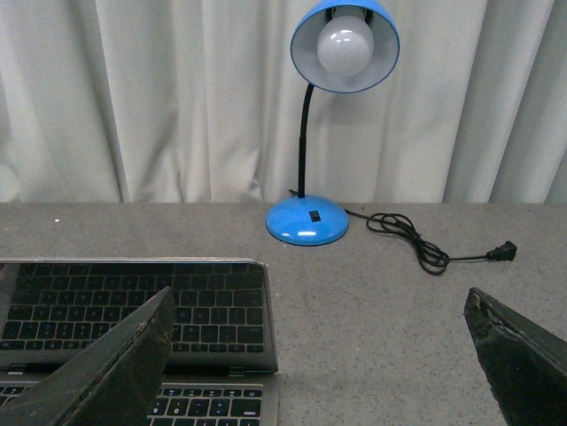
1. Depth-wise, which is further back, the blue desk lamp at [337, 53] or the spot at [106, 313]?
the blue desk lamp at [337, 53]
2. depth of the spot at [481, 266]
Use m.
0.501 m
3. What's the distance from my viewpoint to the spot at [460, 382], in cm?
34.7 cm
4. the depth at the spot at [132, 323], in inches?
3.1 in
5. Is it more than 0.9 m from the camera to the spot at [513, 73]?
no
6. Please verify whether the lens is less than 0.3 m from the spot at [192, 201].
no
